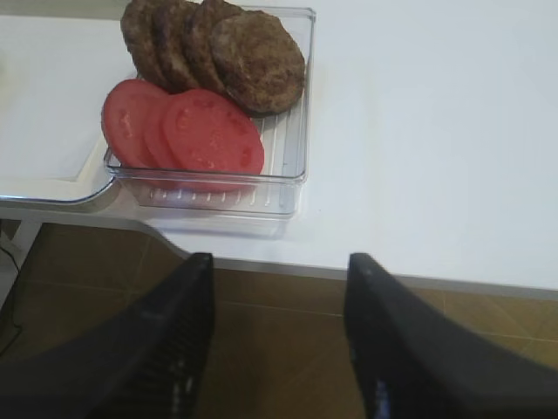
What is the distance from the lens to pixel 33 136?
35.5 cm

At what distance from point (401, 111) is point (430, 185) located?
0.081 m

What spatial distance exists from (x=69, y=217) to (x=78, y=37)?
219mm

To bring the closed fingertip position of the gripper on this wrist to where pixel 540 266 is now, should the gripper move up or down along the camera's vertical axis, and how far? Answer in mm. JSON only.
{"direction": "down", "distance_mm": 22}

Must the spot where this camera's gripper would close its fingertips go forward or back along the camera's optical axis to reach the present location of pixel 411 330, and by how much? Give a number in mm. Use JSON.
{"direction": "back", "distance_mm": 46}

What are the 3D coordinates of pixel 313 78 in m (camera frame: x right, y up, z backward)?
(0.030, 0.110, -0.399)

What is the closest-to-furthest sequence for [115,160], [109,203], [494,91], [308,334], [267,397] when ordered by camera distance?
[115,160] → [109,203] → [494,91] → [267,397] → [308,334]

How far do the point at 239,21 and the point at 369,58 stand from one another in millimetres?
141

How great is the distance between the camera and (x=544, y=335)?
105.6cm

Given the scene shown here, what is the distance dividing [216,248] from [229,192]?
4.1 cm

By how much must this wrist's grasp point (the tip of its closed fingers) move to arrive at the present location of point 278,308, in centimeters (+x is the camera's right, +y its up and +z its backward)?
(-0.7, -27.2, -100.5)

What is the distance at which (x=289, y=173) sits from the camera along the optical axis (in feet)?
1.098

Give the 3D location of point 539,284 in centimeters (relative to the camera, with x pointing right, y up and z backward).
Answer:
(16.9, -5.8, -28.2)

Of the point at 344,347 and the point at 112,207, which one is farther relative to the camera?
the point at 344,347

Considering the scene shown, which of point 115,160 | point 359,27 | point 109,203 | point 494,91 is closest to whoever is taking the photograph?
point 115,160

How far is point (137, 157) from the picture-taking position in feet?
0.926

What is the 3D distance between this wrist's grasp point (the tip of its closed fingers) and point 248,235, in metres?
0.183

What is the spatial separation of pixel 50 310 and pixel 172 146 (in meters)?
1.061

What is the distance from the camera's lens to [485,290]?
0.291 meters

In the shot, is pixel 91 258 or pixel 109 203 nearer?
pixel 109 203

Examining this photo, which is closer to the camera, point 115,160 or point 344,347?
point 115,160

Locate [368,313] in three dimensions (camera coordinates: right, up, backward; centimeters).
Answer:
(2.0, -2.6, -9.6)

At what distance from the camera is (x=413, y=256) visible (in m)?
0.294

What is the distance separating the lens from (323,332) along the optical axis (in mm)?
1092

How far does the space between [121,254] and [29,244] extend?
0.267 m

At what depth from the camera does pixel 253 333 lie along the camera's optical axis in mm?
1092

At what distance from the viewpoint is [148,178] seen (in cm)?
28.1
